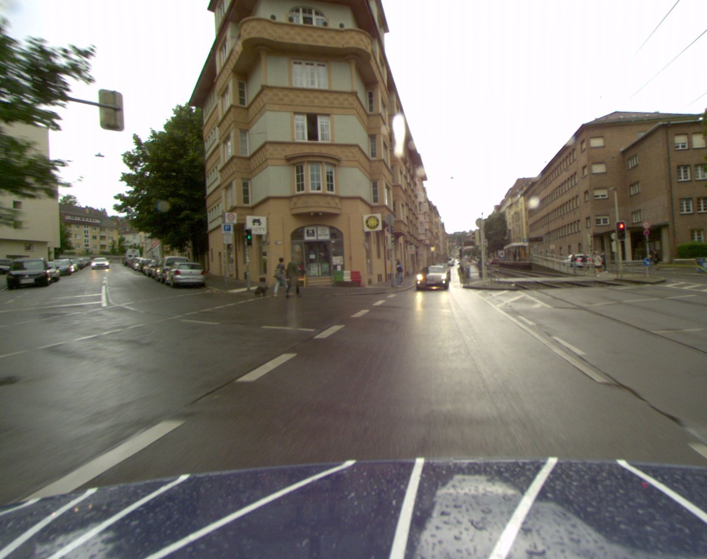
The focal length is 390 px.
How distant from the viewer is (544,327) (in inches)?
329

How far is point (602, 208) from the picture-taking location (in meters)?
44.3

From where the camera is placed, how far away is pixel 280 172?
76.1 feet

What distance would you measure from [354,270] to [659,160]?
36.4m

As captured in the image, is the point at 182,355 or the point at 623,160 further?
the point at 623,160

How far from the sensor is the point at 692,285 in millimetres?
13992

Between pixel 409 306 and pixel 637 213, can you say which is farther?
pixel 637 213

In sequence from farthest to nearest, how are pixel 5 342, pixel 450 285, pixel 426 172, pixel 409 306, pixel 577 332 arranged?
1. pixel 426 172
2. pixel 450 285
3. pixel 409 306
4. pixel 5 342
5. pixel 577 332

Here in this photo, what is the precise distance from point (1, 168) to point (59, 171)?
77cm

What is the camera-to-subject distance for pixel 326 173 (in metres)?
22.9

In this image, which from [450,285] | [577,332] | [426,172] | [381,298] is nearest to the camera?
[577,332]

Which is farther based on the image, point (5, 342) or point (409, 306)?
point (409, 306)

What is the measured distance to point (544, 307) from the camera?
11.5 m

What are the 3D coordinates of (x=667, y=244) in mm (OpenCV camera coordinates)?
(32408, -3448, 35239)

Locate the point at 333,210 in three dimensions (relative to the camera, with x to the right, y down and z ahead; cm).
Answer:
(-90, -395, 2293)

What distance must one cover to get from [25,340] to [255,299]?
7635mm

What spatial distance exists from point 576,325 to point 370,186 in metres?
20.1

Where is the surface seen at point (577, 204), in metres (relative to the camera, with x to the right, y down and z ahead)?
(31.73, -10.47, 50.34)

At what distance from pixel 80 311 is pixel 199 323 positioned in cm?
626

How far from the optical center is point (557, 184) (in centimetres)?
5981

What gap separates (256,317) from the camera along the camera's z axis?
12555mm

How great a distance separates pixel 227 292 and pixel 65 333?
920 cm

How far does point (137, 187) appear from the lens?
1546 inches
